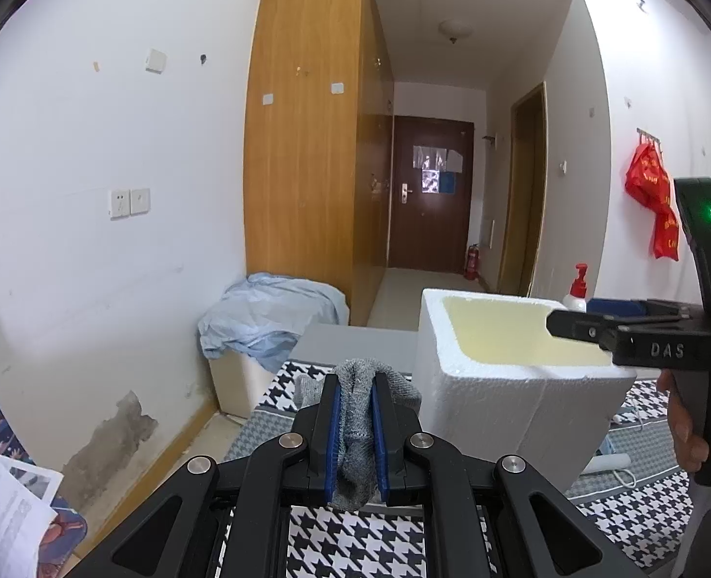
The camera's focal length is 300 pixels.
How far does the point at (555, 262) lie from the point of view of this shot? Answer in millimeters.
1633 millimeters

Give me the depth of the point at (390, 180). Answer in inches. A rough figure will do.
144 inches

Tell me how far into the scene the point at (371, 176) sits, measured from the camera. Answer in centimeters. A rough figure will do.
190 centimeters

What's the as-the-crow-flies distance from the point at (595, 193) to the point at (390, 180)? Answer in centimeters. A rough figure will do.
278 centimeters

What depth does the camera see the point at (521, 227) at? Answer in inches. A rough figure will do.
98 inches

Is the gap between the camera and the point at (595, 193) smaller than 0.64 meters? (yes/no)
no

